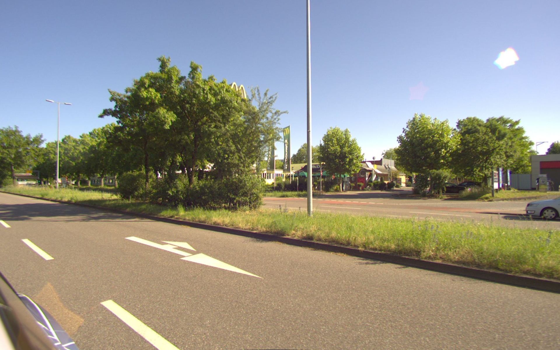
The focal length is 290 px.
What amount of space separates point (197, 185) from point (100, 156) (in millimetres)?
65565

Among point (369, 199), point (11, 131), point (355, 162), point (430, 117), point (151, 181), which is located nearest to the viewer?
point (151, 181)

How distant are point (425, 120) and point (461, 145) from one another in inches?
156

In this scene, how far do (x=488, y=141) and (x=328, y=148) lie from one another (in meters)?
15.5

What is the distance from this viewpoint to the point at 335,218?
8520 millimetres

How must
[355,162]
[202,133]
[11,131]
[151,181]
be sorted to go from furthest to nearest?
[11,131] > [355,162] > [151,181] > [202,133]

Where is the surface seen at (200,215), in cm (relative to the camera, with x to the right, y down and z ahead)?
(-243, 131, 946)

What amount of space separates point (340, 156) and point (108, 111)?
2583cm

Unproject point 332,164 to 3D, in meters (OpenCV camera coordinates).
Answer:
(6.78, -1.12, 34.79)

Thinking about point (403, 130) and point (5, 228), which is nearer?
point (5, 228)

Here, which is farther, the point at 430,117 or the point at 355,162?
the point at 355,162

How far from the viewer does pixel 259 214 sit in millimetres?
9548

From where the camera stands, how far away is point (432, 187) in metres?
29.6

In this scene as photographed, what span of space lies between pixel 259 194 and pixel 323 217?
12.1 feet

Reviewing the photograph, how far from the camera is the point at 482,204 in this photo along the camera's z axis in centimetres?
2100

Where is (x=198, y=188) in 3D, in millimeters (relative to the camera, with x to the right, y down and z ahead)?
(-3431, 612, 12961)

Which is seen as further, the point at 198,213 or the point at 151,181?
the point at 151,181

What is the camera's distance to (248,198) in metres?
11.2

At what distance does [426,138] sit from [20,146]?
60.3m

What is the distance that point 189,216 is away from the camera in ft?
32.2

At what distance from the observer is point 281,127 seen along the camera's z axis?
12.3 m

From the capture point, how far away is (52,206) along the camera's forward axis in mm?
17256

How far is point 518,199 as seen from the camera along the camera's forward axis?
23.5m
